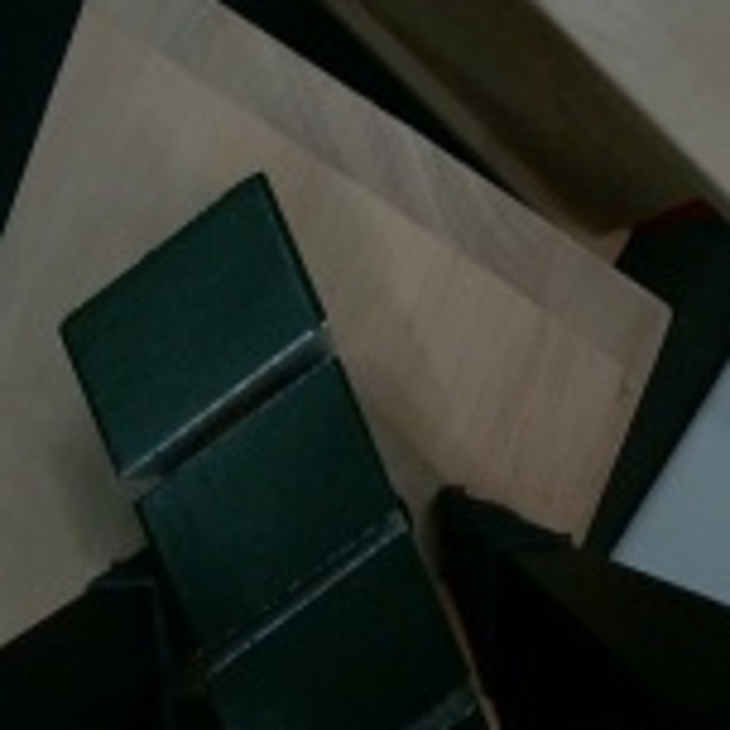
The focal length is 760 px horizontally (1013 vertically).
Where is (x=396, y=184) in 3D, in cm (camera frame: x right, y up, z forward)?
(0.6, 2.6, 14.7)

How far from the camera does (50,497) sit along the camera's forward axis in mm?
140

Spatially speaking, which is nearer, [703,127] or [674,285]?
[703,127]

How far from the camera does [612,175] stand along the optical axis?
0.688 feet

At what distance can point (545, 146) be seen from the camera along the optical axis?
23.1cm

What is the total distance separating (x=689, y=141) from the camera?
0.172 metres

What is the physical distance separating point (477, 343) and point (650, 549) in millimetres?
153

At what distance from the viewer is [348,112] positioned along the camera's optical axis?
0.476 feet

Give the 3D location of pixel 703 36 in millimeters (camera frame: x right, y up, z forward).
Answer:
(72, 53, 171)

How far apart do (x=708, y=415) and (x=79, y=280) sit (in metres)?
0.216

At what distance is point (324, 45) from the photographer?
263 mm

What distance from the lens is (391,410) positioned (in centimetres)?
14.8

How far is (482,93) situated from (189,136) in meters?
0.121

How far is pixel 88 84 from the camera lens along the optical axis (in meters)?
0.138

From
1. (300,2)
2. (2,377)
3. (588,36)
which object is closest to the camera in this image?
(2,377)

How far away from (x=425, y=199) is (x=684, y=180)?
0.071 m

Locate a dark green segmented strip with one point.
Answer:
[276,525]

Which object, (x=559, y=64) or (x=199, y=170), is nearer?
(x=199, y=170)
